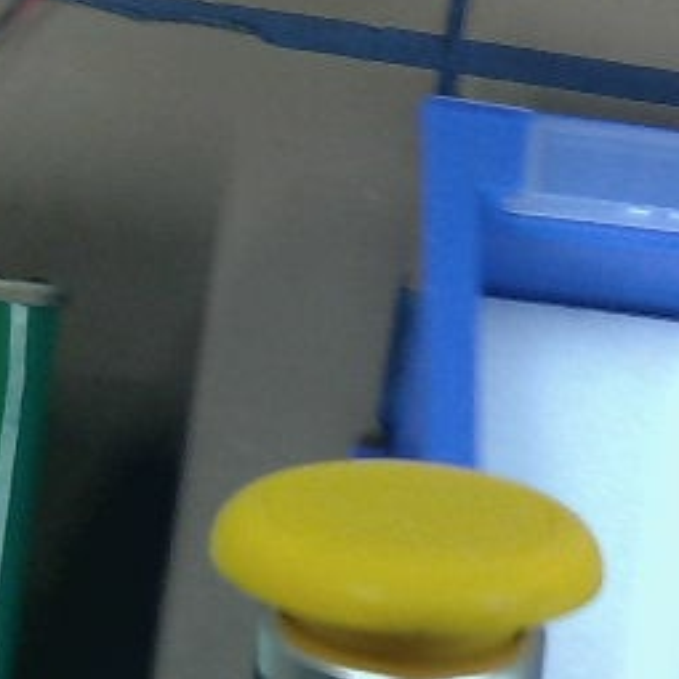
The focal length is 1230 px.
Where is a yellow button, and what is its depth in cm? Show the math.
Location: (424, 557)
Edge pixels: (214, 560), (600, 560)
Span in pixels = 600 − 214 = 386 px
True span ≈ 4.3 cm
Depth = focal length × true span / span in pixels = 1230 × 4.3 / 386 = 13.7 cm
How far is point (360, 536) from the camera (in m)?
0.134
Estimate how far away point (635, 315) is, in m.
0.369
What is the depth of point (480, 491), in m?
0.146
